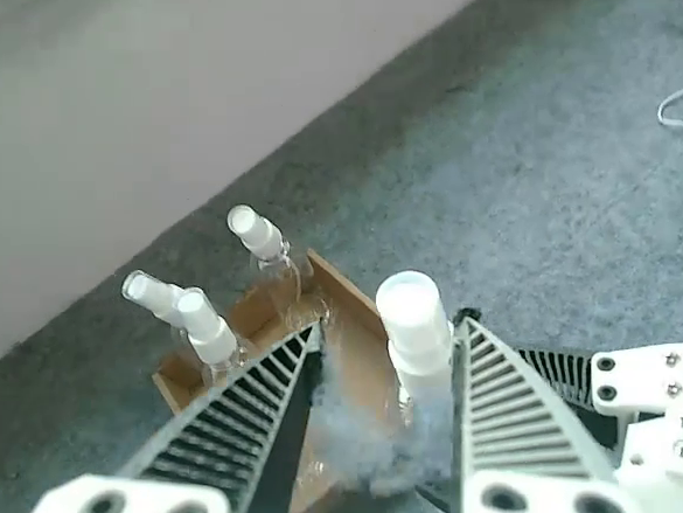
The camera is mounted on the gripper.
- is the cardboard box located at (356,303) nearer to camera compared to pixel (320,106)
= yep
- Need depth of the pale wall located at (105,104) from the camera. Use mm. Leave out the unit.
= 429
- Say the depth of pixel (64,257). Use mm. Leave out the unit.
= 473
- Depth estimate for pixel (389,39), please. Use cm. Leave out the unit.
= 59.7
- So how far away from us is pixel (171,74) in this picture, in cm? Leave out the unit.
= 45.2
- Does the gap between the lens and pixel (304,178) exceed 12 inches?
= yep
